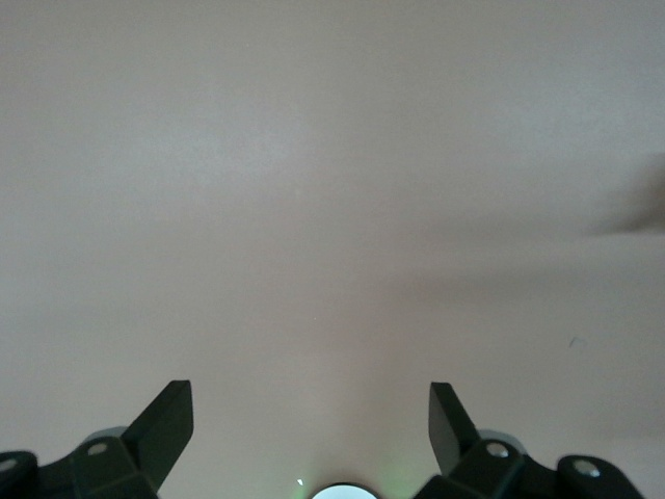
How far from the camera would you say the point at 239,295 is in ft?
2.155

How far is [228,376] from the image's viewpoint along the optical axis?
68.4 centimetres

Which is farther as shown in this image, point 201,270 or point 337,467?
point 337,467

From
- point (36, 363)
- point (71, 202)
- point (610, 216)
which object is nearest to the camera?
point (610, 216)

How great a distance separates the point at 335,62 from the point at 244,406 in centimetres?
57.5

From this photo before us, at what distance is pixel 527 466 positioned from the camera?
10.4 centimetres

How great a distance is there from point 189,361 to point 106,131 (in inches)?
15.46

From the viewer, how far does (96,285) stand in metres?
0.667

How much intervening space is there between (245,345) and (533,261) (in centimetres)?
48.1

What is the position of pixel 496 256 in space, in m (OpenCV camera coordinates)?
(0.249, 0.004, 0.623)

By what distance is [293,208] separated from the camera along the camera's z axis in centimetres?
62.6

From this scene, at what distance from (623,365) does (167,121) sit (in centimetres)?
81.7

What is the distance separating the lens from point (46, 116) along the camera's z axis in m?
0.620

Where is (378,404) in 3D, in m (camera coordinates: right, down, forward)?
(0.073, 0.255, 0.679)

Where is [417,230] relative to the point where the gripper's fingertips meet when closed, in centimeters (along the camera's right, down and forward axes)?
(13.6, -9.9, 45.8)

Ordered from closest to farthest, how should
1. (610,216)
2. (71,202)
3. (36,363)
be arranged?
(610,216) < (71,202) < (36,363)

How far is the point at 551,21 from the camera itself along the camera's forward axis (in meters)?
0.559

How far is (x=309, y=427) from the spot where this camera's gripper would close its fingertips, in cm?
58.2

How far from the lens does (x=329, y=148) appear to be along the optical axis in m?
0.607

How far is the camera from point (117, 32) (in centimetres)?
59.2

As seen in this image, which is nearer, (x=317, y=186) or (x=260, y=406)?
(x=317, y=186)

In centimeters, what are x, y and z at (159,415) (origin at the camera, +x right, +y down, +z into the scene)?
(-5.5, 5.0, 12.5)

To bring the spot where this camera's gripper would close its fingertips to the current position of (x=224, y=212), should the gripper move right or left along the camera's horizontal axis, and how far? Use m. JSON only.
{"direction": "left", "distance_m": 0.164}

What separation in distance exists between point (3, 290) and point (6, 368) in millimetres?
143

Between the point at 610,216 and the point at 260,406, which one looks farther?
the point at 260,406

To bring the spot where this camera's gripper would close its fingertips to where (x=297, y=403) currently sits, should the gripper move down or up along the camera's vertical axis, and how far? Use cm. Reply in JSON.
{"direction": "down", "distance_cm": 19.4}

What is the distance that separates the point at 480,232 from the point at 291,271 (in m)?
0.301
